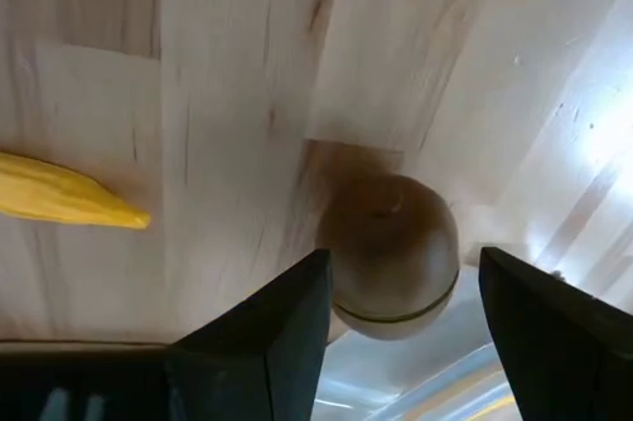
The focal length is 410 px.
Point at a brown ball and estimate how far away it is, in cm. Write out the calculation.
Position in the image: (387, 227)
Edge pixels: (370, 177), (412, 332)
Size in pixels = √((412 − 370)² + (332 − 177)²) = 161 px
Physical size ≈ 5.3 cm
Depth = focal length × physical size ÷ size in pixels = 410 × 5.3 ÷ 161 = 13.5 cm
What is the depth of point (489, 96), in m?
0.15
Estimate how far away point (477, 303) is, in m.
0.23
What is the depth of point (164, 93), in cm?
12.1
